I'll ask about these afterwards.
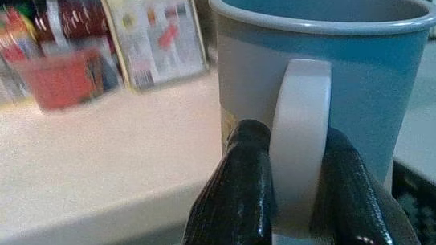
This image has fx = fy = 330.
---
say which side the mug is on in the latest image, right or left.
Right.

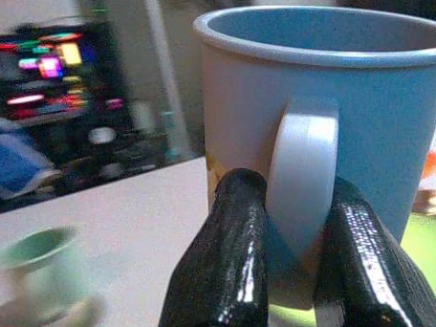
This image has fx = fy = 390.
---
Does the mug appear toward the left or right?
Left.

